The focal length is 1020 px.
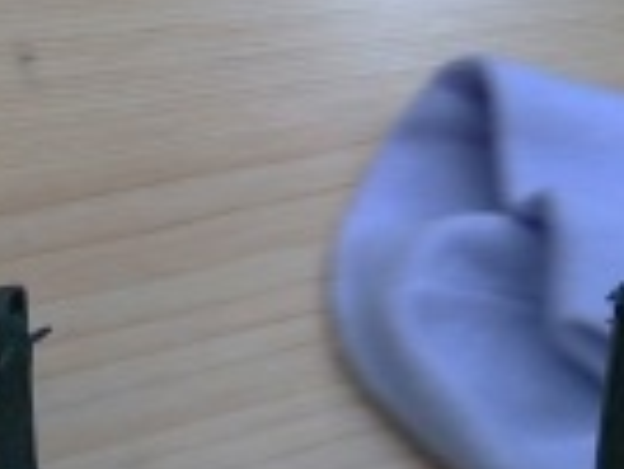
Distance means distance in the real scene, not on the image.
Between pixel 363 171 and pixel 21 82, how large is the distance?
0.074m

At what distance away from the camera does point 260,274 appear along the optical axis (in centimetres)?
18.9

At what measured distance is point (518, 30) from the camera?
24.9 cm

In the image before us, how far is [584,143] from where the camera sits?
0.631ft

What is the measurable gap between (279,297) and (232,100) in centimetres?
5.2

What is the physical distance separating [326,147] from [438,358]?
62 millimetres

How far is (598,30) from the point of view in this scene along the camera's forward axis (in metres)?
0.254

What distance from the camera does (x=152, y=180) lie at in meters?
0.199

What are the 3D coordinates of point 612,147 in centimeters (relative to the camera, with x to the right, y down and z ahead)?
(5.4, -1.6, 19.4)

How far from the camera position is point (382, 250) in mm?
188

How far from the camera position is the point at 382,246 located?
0.189 meters

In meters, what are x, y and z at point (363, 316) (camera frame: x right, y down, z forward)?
(0.008, 0.014, 0.177)

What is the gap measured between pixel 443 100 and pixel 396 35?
4.5 centimetres

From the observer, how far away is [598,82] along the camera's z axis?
0.241 m

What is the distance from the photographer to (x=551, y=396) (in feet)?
0.557

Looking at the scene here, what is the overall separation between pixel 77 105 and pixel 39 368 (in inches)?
2.54

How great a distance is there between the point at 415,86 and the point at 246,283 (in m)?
0.069

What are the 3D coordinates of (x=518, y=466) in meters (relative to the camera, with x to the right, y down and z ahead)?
(0.032, 0.037, 0.162)
